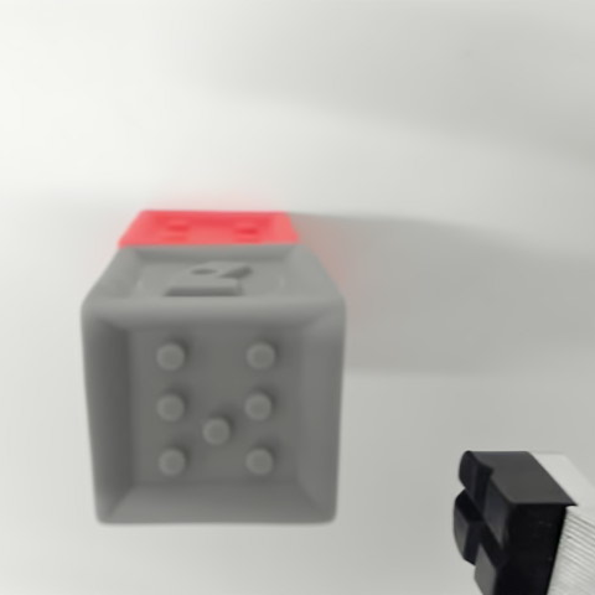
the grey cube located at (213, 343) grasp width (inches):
2.1
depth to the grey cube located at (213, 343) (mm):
133
